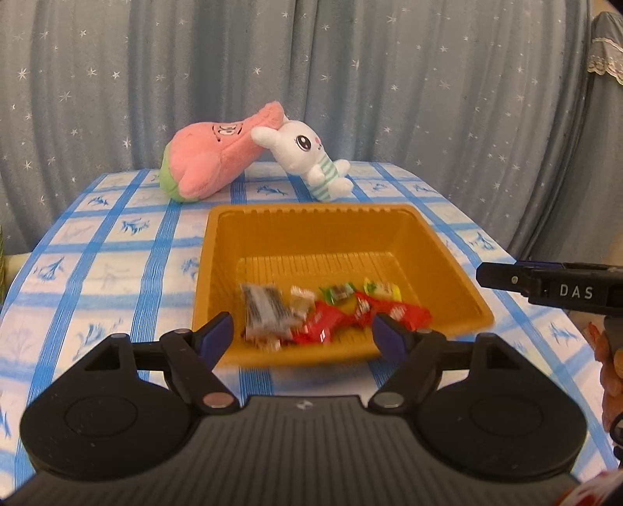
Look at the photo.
Between the spot at (394, 195) and the spot at (546, 339), the one that lies farther from the camera is the spot at (394, 195).
The distance between the camera and the spot at (130, 302) comes out to 0.286 m.
The depth of the spot at (273, 150) is 0.442 m.
Comparing the spot at (134, 324) with the spot at (266, 37), the nearer to the camera is the spot at (134, 324).
A straight line from the spot at (546, 339) to the spot at (273, 150) would be 0.496 m long.
From the lens, the spot at (384, 372) is about 0.251 m away.
The distance from the spot at (266, 37) to the spot at (134, 324) is 0.580 m.
